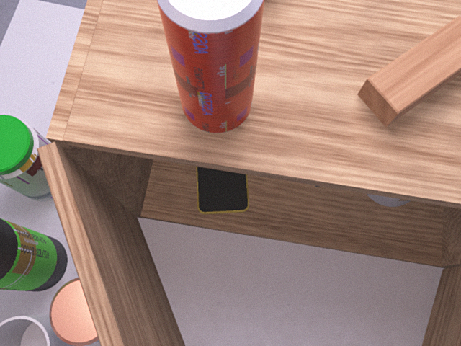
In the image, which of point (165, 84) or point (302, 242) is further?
point (302, 242)

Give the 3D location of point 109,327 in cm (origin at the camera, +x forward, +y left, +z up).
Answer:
(28.8, 8.0, -10.1)

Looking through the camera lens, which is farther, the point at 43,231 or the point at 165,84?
the point at 43,231

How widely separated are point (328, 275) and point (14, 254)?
393mm

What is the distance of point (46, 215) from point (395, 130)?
49.7cm

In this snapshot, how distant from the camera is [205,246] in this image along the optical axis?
0.61 meters

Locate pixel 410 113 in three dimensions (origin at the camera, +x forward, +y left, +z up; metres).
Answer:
(0.332, -0.136, 0.045)

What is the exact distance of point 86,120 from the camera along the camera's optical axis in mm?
329

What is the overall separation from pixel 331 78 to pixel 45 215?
46.6 cm

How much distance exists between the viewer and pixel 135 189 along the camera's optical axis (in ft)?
1.85

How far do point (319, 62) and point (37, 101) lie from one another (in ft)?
1.63

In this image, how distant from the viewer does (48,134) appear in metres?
0.33

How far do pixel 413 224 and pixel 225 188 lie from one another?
10.53 inches

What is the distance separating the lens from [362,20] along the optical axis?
1.165 ft

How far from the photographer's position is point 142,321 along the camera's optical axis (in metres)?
0.37

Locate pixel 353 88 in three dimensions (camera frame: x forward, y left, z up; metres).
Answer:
(0.338, -0.095, 0.065)

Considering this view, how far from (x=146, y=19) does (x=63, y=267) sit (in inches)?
14.99

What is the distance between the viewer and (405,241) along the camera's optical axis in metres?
0.61

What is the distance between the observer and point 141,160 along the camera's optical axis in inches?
22.40

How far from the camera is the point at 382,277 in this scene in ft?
1.98
